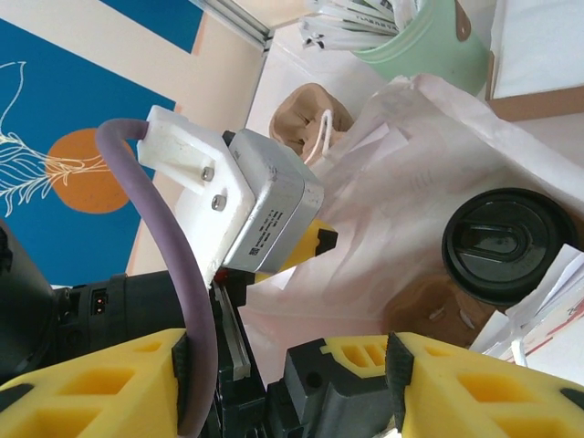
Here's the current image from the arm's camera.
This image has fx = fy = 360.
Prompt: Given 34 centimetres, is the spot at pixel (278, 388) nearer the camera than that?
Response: Yep

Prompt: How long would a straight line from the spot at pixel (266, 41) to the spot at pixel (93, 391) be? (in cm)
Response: Close to 89.8 centimetres.

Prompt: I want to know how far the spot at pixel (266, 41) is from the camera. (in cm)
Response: Around 84.6 centimetres.

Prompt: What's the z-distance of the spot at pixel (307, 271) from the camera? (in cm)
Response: That's 29.8 centimetres.

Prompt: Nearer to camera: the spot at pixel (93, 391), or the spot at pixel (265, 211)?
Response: The spot at pixel (93, 391) is in front.

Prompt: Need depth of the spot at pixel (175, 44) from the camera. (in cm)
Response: About 73.6 centimetres.

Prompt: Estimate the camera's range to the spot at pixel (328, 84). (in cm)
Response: Depth: 62.3 centimetres.

